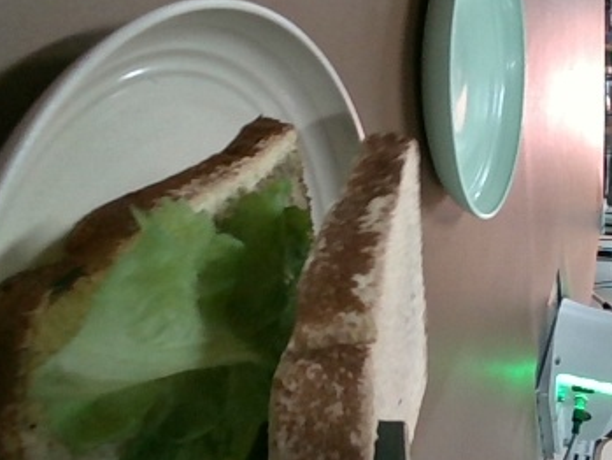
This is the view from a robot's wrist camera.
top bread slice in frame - yes
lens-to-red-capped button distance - red-capped button not visible
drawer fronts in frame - no
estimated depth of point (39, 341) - 164 mm
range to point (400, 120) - 398 mm
